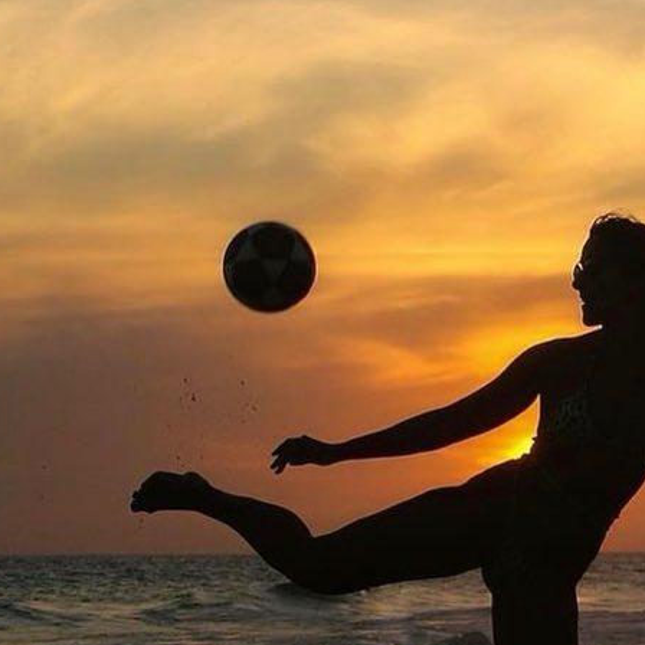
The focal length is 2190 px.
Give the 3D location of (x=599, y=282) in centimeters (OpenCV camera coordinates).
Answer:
(82, -12, 647)

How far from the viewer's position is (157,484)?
6666mm

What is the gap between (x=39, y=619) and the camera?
39.8 m

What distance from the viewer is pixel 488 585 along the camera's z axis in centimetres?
660

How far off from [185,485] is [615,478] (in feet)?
4.29

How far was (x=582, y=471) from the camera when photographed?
21.1ft

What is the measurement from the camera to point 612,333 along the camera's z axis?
6498 mm

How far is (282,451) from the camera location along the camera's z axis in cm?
643

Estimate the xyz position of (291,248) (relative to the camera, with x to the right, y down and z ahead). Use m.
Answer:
(-0.13, -0.30, 9.08)

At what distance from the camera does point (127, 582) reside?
73.2m

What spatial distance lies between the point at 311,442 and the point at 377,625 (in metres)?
29.7

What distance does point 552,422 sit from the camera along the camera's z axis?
6493 millimetres

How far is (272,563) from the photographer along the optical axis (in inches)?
260

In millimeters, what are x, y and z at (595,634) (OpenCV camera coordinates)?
(3772, 4318, 30062)

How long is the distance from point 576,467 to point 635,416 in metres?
0.23
